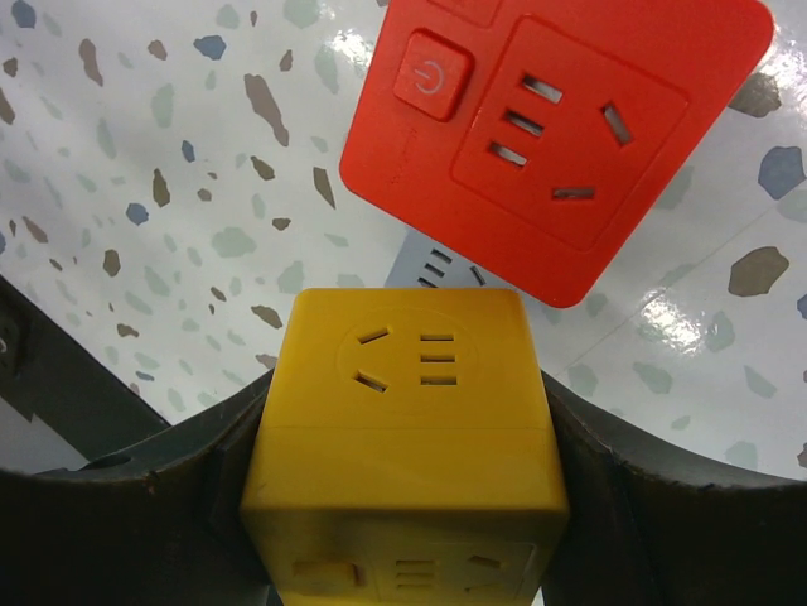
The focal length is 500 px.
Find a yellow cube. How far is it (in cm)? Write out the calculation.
Location: (405, 480)
Edges: (255, 447), (556, 447)
Apparent span = 556 − 255 = 301 px
Real span ≈ 5.6 cm
Distance = focal length × real span / apparent span = 500 × 5.6 / 301 = 9.3 cm
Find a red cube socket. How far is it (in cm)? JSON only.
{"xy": [522, 129], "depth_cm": 9.1}
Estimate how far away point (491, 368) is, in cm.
10.5
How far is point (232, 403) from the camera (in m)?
0.106
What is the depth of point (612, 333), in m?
0.190
